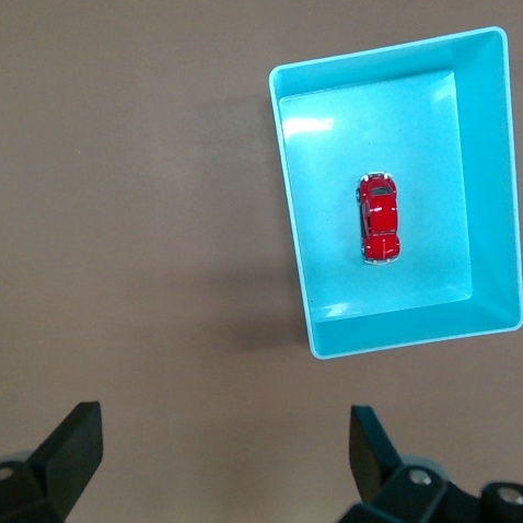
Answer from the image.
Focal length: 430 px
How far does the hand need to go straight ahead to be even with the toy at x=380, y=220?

35.9 centimeters.

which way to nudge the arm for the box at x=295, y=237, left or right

Right.

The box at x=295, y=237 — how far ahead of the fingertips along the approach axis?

31.1 centimeters.

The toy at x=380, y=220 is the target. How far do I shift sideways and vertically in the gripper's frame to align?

Right 16.3 centimeters, up 6.9 centimeters.

